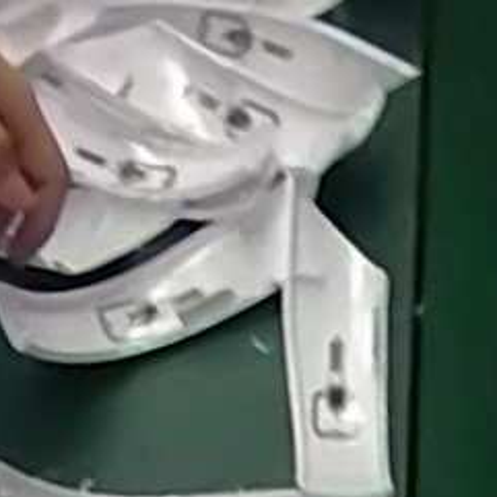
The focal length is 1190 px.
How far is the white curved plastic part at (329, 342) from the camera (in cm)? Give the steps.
Edges: (311, 199), (313, 492)
Actual size ≈ 14.7 cm
Size in the image = √((313 - 311)² + (492 - 199)²) = 293 px
Distance = focal length × actual size / size in the image = 1190 × 14.7 / 293 = 59.7 cm
